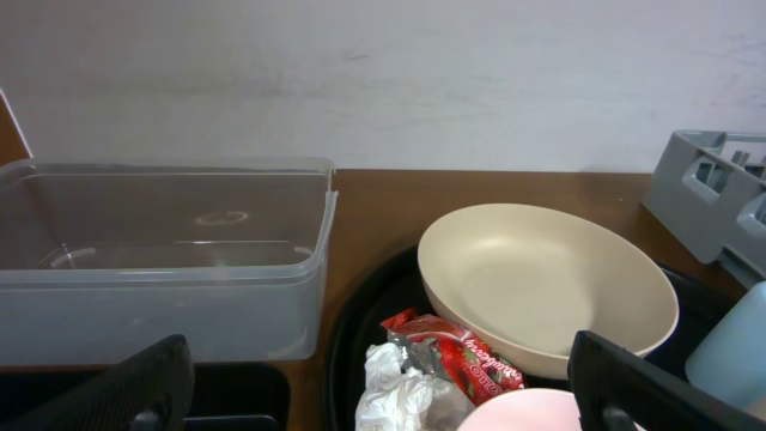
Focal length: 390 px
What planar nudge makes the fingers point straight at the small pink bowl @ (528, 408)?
Right by 79 mm, down by 114 mm
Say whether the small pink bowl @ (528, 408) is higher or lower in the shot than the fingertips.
Lower
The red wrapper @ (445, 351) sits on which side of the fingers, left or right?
Right
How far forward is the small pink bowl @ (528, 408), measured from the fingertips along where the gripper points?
71 mm
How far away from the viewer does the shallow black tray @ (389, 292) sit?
359 mm
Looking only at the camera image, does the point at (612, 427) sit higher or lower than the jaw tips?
Lower
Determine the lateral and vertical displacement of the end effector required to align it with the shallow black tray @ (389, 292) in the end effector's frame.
Right by 6 mm, down by 150 mm
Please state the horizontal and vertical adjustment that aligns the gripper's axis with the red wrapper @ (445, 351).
Right by 41 mm, down by 119 mm
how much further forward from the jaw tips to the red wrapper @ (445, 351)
118 mm
